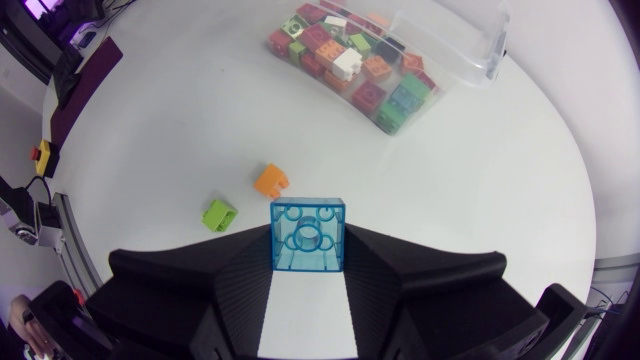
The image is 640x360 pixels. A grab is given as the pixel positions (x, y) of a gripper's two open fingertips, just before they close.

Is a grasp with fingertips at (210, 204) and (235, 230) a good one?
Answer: Yes

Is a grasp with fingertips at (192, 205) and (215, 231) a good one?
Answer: No

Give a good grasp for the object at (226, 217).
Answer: [[218, 238], [227, 195]]

